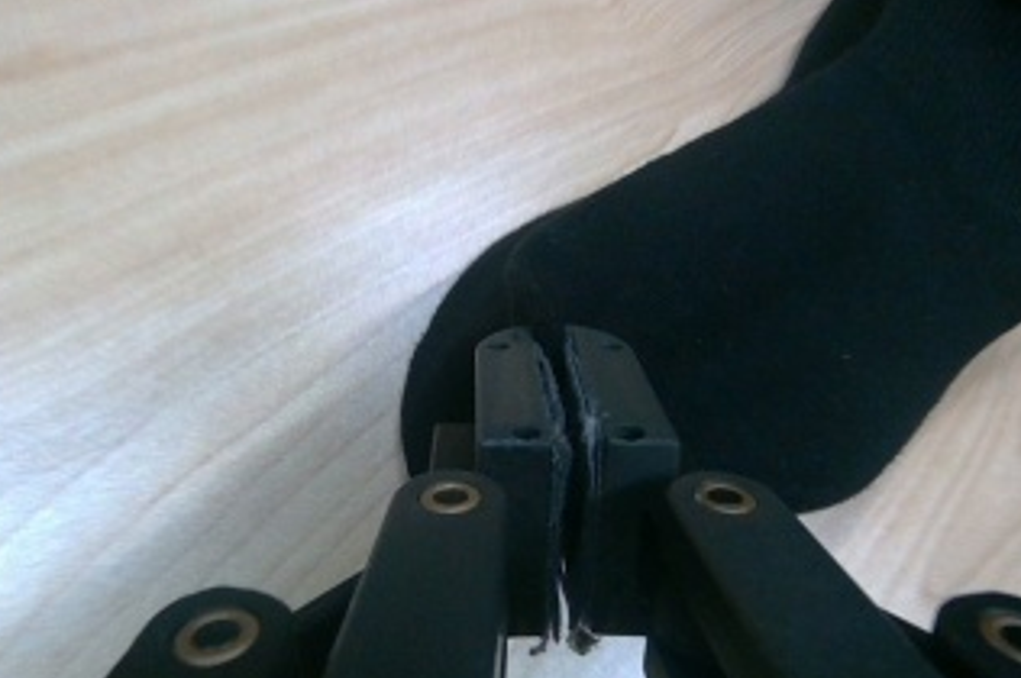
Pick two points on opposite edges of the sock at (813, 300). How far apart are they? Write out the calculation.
Actual size ≈ 9.4 cm
Edge pixels: (698, 139), (909, 433)
Size in pixels = √((909 - 698)² + (433 - 139)²) = 362 px
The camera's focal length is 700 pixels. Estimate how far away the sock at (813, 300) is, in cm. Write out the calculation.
Depth = focal length · actual size / size in pixels = 700 · 9.4 / 362 = 18.2 cm
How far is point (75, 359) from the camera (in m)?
0.137
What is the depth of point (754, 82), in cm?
22.5
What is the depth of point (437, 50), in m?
0.196
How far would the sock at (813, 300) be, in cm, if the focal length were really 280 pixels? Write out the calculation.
Depth = focal length · actual size / size in pixels = 280 · 9.4 / 362 = 7.3 cm
